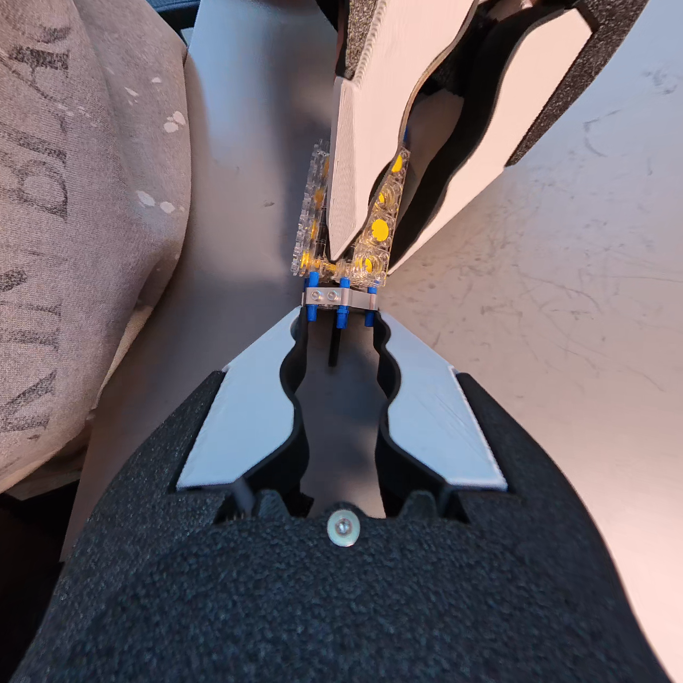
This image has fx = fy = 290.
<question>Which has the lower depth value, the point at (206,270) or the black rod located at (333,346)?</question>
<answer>The black rod located at (333,346) is closest.</answer>
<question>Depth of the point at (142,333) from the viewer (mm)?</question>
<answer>About 191 mm from the camera.</answer>
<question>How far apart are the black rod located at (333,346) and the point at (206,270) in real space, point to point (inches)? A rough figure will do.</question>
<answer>About 4 in, straight-line.</answer>
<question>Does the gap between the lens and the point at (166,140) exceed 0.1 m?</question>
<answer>Yes</answer>
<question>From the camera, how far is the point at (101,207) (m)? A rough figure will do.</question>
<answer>Estimated at 0.14 m.</answer>
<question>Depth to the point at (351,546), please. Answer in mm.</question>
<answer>Depth: 51 mm.</answer>
